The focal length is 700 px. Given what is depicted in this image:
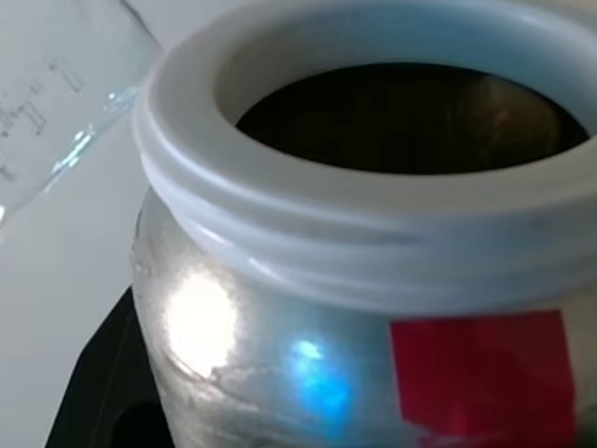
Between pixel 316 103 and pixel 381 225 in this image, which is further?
pixel 316 103

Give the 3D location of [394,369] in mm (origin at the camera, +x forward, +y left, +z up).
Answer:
(61, -8, -13)

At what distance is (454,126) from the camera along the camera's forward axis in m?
0.095

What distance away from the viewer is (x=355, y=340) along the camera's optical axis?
0.062 metres

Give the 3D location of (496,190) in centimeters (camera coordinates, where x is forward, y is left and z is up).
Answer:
(6.1, -1.8, 0.3)

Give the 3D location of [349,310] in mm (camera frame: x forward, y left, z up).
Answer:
(63, -5, -8)

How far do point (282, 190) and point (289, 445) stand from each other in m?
0.025

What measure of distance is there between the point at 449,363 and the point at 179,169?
0.099ft

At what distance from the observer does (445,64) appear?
92 mm

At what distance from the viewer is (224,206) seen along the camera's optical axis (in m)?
0.063

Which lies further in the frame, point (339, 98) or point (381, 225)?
point (339, 98)

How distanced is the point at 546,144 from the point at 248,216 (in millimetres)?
45

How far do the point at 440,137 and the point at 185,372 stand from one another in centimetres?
4.8

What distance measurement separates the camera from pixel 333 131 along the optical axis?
0.097m

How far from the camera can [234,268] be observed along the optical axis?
0.066 metres

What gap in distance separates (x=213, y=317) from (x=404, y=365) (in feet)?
0.063

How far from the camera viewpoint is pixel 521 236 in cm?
5.9

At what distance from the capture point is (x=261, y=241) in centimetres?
6.3

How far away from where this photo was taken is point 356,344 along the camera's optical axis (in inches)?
2.45
